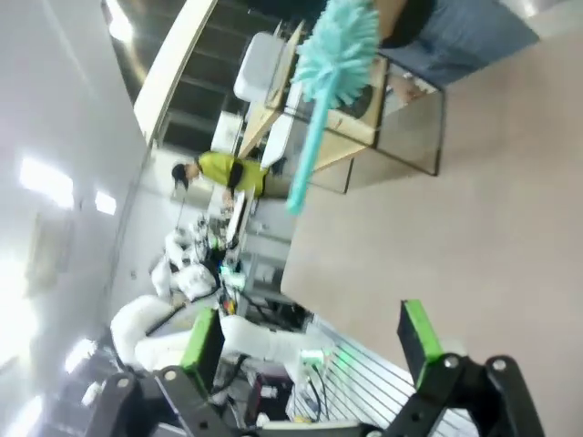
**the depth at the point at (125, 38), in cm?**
403.8 cm.

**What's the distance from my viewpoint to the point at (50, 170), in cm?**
228.0 cm.

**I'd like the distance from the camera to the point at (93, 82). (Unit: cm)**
258.6 cm.

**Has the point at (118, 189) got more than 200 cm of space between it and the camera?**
Yes.

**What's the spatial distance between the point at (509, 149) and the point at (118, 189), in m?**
5.039 m.

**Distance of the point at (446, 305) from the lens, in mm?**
474 mm.

